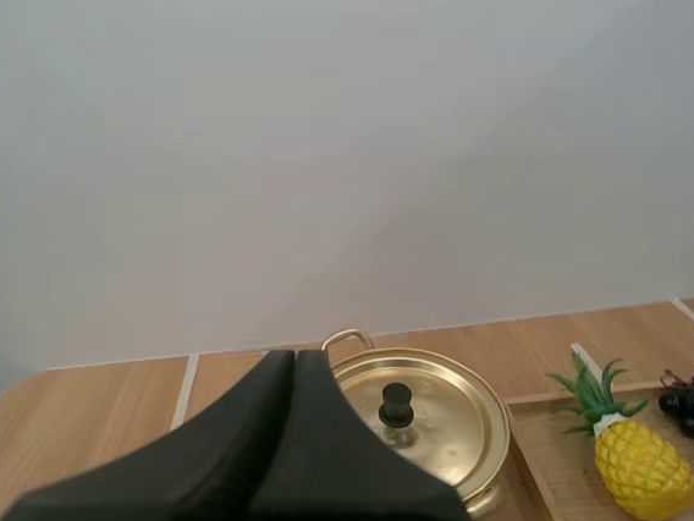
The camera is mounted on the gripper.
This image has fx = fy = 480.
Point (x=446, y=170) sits 494 mm from the camera.
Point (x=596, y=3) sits 426 mm from the camera.
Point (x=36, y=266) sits 503 mm from the camera.
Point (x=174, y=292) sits 536 mm from the camera.
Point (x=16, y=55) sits 401 mm from the camera.
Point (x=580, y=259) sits 569 mm from the camera.
